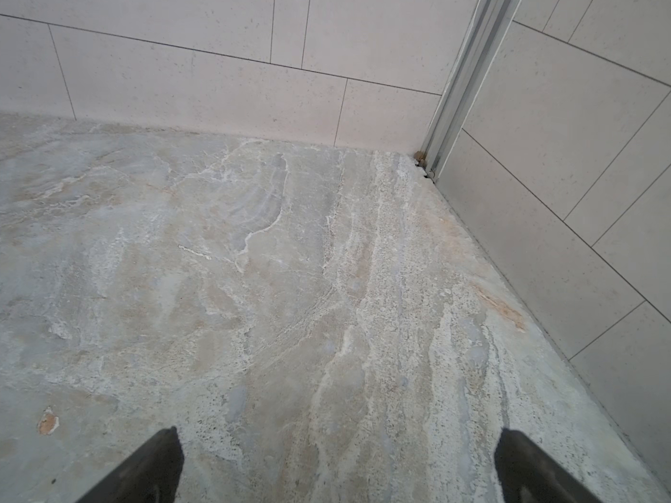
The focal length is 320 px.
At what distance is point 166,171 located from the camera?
1.035 ft

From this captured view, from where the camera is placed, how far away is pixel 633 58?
0.918ft

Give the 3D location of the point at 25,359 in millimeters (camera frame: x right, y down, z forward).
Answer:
(-167, 54, 172)

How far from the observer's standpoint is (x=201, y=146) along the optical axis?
35.9 centimetres

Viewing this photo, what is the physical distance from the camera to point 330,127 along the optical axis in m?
0.454

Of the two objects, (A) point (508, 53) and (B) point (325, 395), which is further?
(A) point (508, 53)

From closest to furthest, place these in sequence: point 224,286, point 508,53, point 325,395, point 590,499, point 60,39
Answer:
point 590,499, point 325,395, point 224,286, point 60,39, point 508,53

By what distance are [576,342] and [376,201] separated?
0.799ft

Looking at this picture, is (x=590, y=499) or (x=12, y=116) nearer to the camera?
(x=590, y=499)

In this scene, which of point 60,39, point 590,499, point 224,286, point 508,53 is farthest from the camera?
point 508,53

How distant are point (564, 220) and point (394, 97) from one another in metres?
0.256

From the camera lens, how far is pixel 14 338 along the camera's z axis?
0.178 m

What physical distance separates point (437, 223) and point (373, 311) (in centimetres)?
15.6

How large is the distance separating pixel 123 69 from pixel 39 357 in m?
0.305

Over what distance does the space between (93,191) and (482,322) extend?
1.124 feet

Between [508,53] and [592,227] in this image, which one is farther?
[508,53]

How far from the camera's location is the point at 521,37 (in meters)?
0.379

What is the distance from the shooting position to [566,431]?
21.3cm

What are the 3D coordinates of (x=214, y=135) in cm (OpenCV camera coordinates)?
(-14.1, -12.5, 38.0)

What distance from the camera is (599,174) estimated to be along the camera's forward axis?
0.302m

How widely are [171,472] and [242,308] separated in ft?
0.472

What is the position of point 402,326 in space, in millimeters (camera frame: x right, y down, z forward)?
(51, 55, 246)

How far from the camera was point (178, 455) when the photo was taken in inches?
3.45
